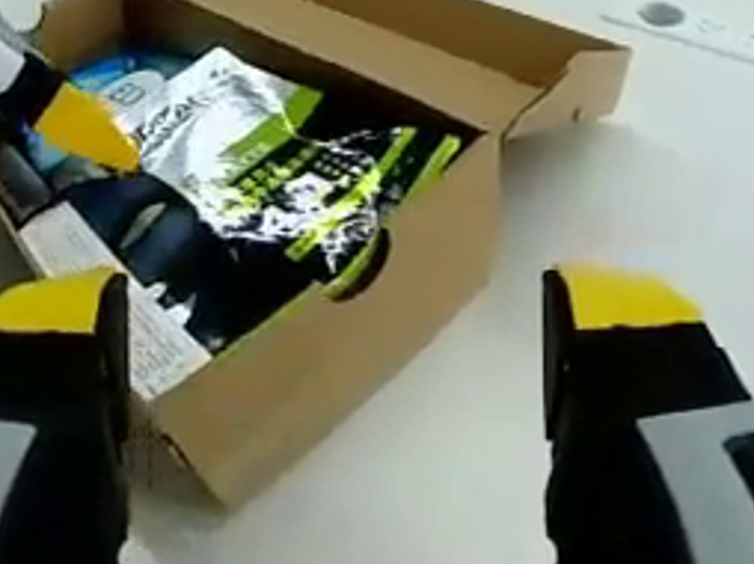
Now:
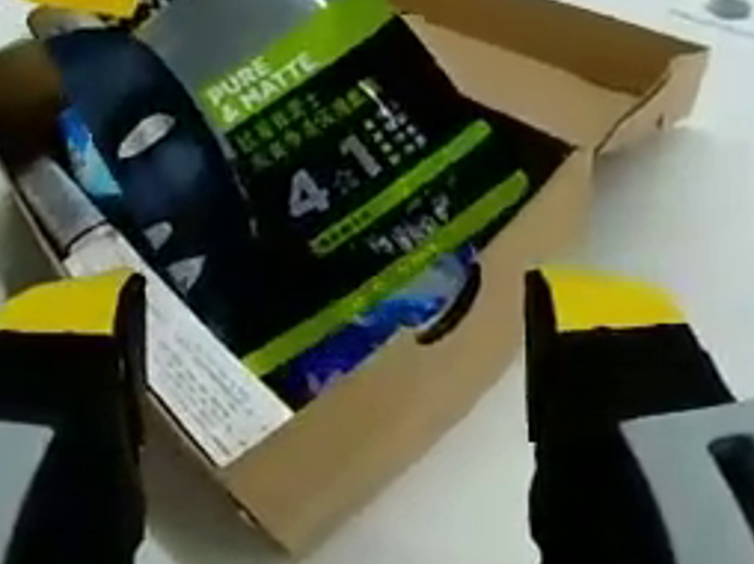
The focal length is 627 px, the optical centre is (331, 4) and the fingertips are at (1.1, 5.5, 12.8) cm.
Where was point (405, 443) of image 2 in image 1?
[330, 403]
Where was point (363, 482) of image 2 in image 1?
[291, 439]
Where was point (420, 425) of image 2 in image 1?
[344, 386]
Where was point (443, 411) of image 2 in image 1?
[367, 373]
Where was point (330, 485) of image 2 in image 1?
[258, 438]
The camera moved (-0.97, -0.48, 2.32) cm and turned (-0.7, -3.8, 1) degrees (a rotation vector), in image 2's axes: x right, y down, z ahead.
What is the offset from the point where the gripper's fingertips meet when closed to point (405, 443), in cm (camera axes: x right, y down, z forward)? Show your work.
Match in image 1: (330, 403)
Lens distortion: too large to triangulate
Depth ≈ 16.4 cm
Right of the camera ≈ 2.4 cm
Down from the camera ≈ 14.1 cm
From the fingertips = (right, down, depth) - fingertips = (2.4, 14.1, 16.4) - (1.1, 5.5, 12.8) = (1.3, 8.6, 3.6) cm
If I closed now, would that point be between the fingertips? no
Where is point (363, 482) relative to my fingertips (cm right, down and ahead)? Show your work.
Match in image 1: (291, 439)
Lens distortion: too large to triangulate
Depth ≈ 15.5 cm
Right of the camera ≈ 1.0 cm
Down from the camera ≈ 15.1 cm
From the fingertips = (right, down, depth) - fingertips = (1.0, 15.1, 15.5) - (1.1, 5.5, 12.8) = (-0.1, 9.6, 2.7) cm
If I closed now, would that point be between the fingertips? no
